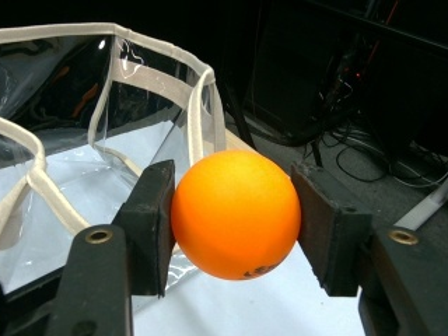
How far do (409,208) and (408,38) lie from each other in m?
0.87

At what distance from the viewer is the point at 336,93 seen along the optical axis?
1.76 metres

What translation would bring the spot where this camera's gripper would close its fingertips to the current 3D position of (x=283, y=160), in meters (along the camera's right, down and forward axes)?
(0.301, -0.046, 1.473)

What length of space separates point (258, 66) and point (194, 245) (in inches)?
61.78

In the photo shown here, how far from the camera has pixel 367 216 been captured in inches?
2.80

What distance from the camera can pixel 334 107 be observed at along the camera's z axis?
184.2 cm

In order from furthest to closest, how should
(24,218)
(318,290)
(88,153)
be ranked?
(88,153) > (318,290) > (24,218)

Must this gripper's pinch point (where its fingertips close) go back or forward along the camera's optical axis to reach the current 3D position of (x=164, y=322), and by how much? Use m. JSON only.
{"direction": "forward", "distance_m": 0.165}

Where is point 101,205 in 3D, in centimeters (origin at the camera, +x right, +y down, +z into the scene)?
(-15.2, 4.6, 37.0)

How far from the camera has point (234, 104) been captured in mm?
1516

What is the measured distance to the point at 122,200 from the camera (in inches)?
14.98

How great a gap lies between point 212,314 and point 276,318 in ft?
0.21

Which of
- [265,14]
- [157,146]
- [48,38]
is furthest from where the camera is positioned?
[265,14]

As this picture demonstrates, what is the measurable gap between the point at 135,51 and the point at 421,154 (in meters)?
1.86

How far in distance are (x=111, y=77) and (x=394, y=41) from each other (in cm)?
86.1

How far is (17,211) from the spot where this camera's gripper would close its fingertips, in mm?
120

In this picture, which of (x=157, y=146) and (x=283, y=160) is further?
(x=283, y=160)

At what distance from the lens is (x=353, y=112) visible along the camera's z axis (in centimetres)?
193.2

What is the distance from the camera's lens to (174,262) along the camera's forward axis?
1.073 ft

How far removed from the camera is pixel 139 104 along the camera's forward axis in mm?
373

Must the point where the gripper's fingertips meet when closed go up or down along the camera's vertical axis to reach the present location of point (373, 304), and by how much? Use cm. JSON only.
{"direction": "down", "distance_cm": 2.4}

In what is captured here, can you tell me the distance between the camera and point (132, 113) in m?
0.39

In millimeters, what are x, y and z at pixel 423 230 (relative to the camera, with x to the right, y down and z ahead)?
(856, 268, 1347)

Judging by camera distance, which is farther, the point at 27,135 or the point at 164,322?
the point at 164,322

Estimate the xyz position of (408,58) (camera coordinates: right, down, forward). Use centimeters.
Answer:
(85.5, -51.2, 145.2)

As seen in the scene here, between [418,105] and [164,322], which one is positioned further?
[418,105]

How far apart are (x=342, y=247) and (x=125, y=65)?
12.98 inches
